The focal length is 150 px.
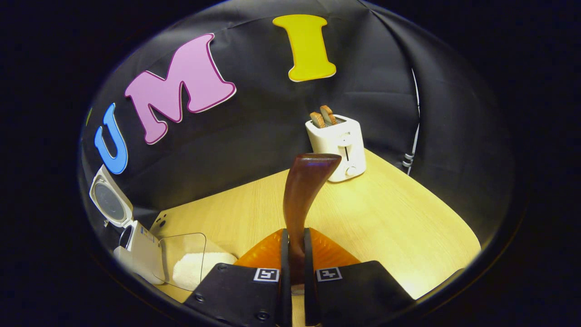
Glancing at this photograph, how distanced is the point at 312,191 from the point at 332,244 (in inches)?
2.40

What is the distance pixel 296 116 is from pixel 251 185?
32.4 centimetres

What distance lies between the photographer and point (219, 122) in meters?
0.38

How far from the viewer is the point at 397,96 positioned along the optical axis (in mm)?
371

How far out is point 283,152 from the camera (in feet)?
1.71

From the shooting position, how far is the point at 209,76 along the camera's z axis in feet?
0.88

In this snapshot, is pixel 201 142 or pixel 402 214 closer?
pixel 402 214

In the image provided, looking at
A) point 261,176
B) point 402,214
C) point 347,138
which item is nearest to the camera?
point 402,214

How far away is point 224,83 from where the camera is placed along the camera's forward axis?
11.78 inches

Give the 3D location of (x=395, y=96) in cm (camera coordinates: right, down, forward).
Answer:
(38.5, -30.1, 37.3)

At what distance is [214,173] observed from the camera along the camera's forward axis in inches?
19.26

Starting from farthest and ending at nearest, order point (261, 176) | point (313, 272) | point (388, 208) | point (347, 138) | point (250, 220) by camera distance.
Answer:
point (261, 176) → point (250, 220) → point (347, 138) → point (388, 208) → point (313, 272)

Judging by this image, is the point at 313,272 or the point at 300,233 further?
the point at 300,233

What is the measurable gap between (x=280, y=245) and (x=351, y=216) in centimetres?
21.9

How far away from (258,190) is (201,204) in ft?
0.93

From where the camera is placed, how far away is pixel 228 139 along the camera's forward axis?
1.388 ft

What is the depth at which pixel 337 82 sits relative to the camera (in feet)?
1.27

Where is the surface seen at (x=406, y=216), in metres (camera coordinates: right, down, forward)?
(0.233, 0.114, 0.211)

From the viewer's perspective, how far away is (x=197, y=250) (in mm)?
242

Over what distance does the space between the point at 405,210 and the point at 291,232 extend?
0.27m

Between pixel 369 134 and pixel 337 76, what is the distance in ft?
0.88

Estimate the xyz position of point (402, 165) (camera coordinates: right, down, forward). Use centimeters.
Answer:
(52.1, -0.8, 54.1)
